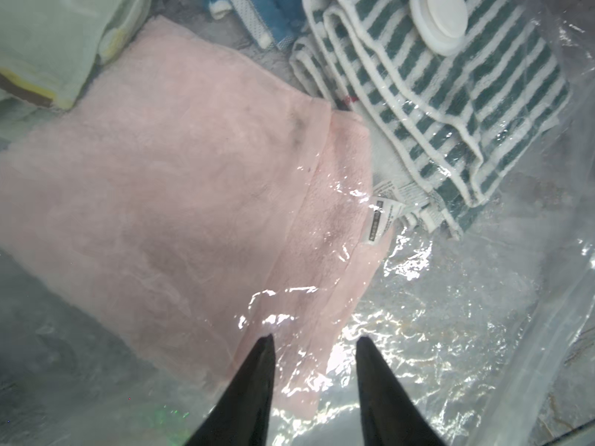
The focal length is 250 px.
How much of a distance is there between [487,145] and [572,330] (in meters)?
0.184

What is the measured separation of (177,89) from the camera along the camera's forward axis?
135 millimetres

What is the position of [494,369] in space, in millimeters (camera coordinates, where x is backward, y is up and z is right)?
(-194, -111, 159)

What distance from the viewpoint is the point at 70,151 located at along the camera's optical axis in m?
0.128

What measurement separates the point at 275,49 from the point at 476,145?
150 millimetres

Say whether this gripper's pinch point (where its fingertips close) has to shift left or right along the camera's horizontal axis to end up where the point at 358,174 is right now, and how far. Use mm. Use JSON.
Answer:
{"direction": "right", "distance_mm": 30}

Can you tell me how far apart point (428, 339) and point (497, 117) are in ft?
0.541

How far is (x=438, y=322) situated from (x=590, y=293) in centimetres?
16.6

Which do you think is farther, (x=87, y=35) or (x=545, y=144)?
(x=545, y=144)

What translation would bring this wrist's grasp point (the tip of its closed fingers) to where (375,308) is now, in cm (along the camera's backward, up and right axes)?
(-8.7, -1.3, 5.0)

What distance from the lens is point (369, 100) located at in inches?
5.96

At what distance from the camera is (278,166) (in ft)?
0.467

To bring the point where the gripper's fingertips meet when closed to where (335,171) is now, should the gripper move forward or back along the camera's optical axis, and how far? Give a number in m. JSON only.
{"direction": "forward", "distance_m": 0.054}

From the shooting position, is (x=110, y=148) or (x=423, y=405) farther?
(x=423, y=405)

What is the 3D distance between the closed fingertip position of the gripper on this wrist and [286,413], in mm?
102

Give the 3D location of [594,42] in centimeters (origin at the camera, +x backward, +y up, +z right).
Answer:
(-24.9, 19.2, 33.7)

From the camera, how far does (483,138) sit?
16.9 centimetres

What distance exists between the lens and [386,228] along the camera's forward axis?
6.74 inches

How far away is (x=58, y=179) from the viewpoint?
129 mm

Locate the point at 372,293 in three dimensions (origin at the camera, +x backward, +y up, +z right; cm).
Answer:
(-18.4, -4.9, 5.6)

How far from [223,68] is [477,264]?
231mm

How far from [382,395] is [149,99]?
15.6 cm

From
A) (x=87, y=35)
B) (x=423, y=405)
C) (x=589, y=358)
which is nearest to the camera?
(x=87, y=35)

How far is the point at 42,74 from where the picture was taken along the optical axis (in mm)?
126

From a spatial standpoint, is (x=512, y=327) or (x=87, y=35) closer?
(x=87, y=35)

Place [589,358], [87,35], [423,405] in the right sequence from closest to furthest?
1. [87,35]
2. [423,405]
3. [589,358]

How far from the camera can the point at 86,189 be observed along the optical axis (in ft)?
0.431
